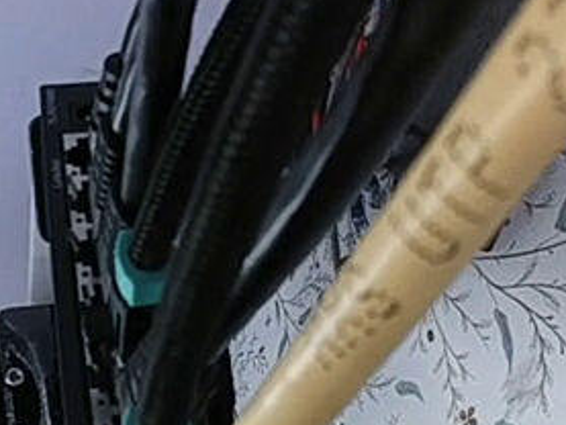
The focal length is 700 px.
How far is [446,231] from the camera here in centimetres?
4.7

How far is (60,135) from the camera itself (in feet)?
0.52

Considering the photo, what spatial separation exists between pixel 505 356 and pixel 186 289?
0.951ft

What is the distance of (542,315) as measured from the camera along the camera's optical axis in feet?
1.00

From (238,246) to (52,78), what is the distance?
25.04 inches

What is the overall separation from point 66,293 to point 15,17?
563 millimetres

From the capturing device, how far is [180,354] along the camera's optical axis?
2.75 inches

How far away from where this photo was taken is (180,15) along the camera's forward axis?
7.6 cm

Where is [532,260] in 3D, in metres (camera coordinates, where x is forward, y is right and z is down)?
(0.323, 0.121, 0.023)

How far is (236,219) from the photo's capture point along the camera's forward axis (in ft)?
0.20

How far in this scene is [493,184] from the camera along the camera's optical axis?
0.04 metres

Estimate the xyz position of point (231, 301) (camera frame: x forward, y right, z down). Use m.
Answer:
(0.067, -0.005, 0.009)

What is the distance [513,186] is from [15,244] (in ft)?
2.28

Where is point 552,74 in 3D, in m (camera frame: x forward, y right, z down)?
(0.041, 0.017, -0.008)

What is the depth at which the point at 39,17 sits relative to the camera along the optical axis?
24.58 inches

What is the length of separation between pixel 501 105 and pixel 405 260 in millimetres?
13

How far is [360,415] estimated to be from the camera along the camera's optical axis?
43.0cm
